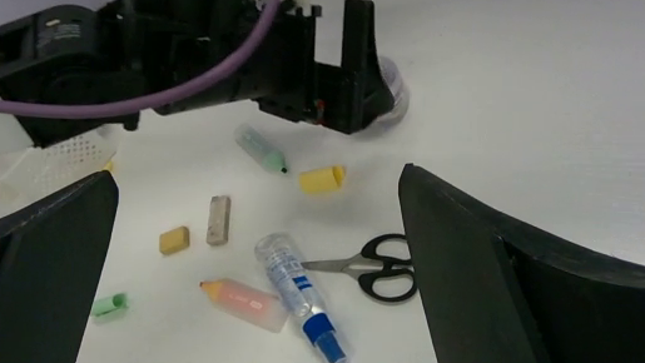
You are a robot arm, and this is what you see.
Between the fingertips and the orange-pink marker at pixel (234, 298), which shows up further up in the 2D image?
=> The fingertips.
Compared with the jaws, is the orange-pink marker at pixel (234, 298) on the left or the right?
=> Left.
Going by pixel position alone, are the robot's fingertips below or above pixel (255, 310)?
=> Above.
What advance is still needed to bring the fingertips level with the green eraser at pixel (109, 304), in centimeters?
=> About 10.1 cm.
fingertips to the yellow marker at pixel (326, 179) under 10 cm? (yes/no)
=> No.
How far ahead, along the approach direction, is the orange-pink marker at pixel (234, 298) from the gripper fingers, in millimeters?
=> About 84 mm.
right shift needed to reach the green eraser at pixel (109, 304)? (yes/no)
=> No.
